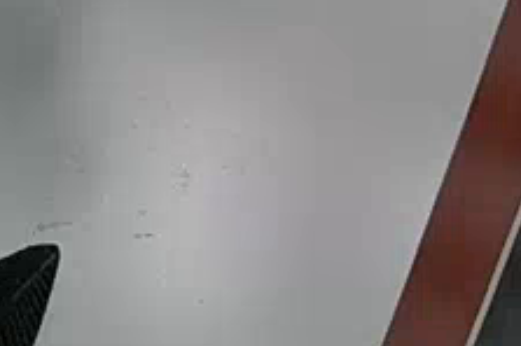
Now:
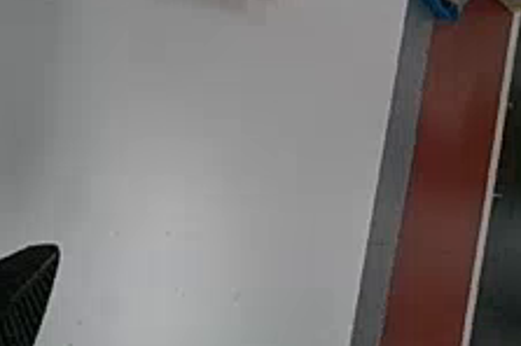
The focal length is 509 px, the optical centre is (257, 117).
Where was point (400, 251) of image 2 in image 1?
[441, 198]
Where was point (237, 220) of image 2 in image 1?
[321, 121]
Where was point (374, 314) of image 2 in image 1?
hidden
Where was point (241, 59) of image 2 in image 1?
out of view
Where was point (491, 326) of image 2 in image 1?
[518, 285]
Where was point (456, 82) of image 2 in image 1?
out of view
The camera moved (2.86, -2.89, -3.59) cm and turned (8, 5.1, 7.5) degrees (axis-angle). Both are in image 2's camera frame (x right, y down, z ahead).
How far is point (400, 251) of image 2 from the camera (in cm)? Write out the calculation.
In image 1: (441, 198)
Lens distortion: small
Corrected for the turn = (441, 198) rotated by (-8, -5.1, -7.5) degrees = (409, 247)
Shift in x = 409 - 400 = 9 px, too small to triangulate
Depth ≈ 214.2 cm
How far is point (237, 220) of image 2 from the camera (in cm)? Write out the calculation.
In image 1: (321, 121)
Lens distortion: small
Corrected for the turn = (321, 121) rotated by (-8, -5.1, -7.5) degrees = (280, 187)
Shift in x = 280 - 237 = 43 px
Pixels from centre = 280 - 257 = 23 px
Depth = (focal length * move right - pixels from centre * move ahead) / shift = (509 * 2.86 - 23 * (-3.59)) / 43 = (1455.74 - (-82.57)) / 43 = 1538.31 / 43 = 35.8 cm
